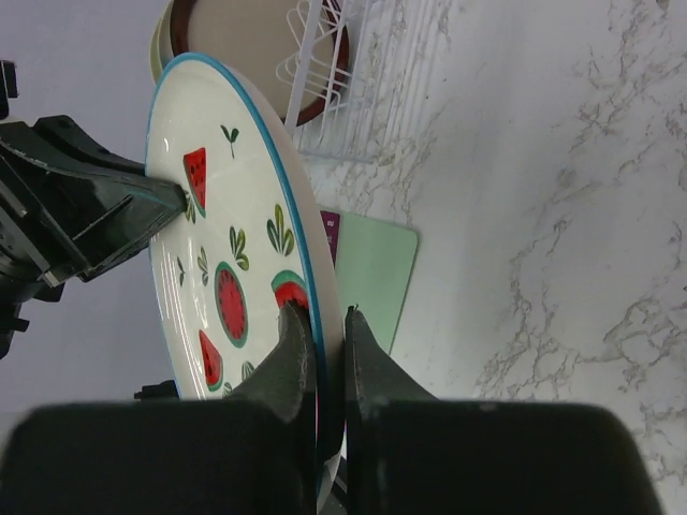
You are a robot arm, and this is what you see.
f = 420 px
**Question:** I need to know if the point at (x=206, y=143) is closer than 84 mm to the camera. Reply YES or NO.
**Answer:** NO.

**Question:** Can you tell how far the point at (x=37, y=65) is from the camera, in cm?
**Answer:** About 66.9 cm.

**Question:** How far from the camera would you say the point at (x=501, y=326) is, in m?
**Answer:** About 0.286 m.

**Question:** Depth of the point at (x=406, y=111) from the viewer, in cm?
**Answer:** About 40.9 cm.

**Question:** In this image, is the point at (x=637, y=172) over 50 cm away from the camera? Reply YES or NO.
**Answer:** NO.

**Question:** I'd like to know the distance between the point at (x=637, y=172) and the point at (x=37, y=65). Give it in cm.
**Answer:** About 83.1 cm.

